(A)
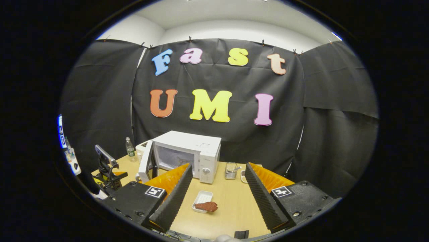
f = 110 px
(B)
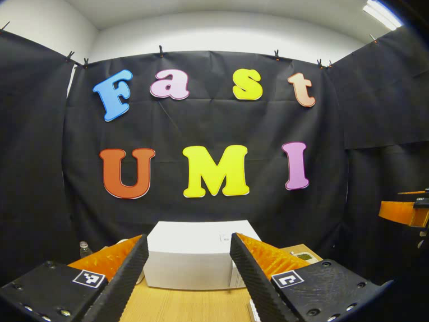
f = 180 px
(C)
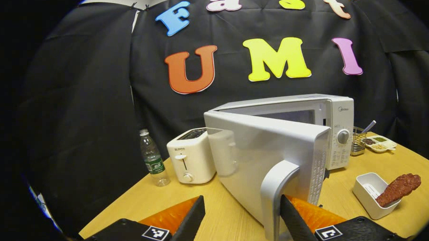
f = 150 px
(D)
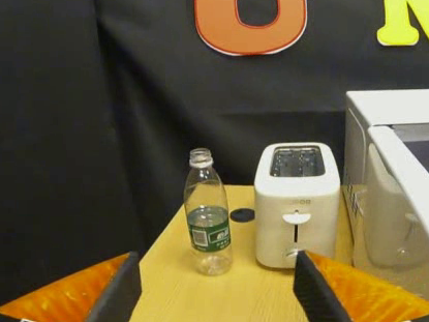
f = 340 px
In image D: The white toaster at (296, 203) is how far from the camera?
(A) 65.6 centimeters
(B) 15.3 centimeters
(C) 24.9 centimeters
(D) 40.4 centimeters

D

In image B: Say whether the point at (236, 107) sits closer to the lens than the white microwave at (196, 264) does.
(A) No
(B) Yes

A

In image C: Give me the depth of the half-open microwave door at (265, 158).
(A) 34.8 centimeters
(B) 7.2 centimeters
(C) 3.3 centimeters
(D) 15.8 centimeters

D

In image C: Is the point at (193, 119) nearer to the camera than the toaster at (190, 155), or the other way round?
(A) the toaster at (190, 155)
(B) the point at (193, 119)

A

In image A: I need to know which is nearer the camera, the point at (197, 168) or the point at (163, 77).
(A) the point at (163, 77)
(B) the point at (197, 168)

B

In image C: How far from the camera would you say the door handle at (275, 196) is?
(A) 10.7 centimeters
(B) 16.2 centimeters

A

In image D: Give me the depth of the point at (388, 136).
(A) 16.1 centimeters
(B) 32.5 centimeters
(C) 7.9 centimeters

B

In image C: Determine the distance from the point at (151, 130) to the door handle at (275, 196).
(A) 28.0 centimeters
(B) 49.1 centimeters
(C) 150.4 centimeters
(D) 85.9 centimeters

D

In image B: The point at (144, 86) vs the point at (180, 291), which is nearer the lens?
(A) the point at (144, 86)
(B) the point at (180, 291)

B

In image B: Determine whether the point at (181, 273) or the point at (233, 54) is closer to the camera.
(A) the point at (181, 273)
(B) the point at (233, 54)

A

